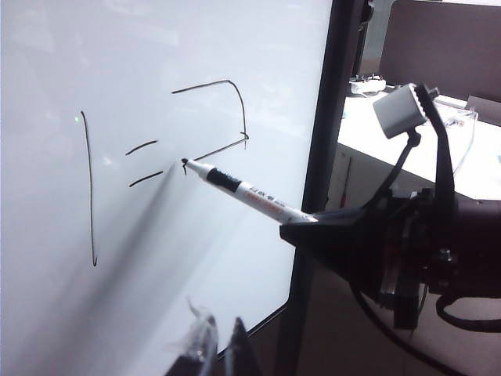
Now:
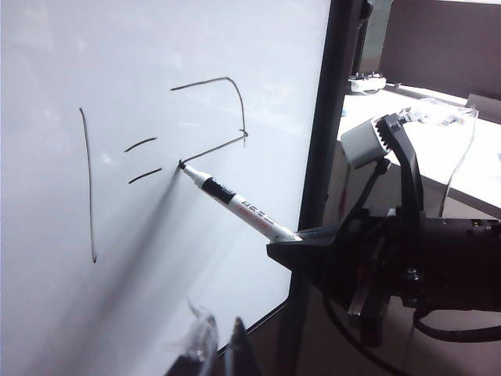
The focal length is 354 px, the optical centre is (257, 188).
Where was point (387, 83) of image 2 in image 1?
[387, 85]
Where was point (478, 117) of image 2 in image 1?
[478, 119]
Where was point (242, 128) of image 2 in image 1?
[243, 131]
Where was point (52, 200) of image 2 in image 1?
[52, 203]
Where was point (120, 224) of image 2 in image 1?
[120, 226]
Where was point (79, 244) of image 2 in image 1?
[79, 246]
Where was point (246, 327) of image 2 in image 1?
[246, 328]
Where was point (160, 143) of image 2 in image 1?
[162, 146]
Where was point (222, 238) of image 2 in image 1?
[223, 240]
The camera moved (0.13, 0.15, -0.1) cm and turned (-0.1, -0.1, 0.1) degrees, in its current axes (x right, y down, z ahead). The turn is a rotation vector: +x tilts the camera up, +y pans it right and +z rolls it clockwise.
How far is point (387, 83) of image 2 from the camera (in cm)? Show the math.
Match in image 1: (387, 85)
Lens distortion: small
With the camera's turn undone = (387, 85) rotated by (0.1, 0.1, -0.1) degrees = (388, 84)
Parallax in x = 388 - 387 = 1 px, too small to triangulate
Depth by eye ≈ 152.8 cm
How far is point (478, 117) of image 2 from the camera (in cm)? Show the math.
Match in image 1: (478, 119)
Lens distortion: small
With the camera's turn undone = (478, 119) rotated by (0.1, 0.1, -0.1) degrees = (479, 118)
Parallax in x = 479 - 478 = 1 px, too small to triangulate
Depth by eye ≈ 126.4 cm
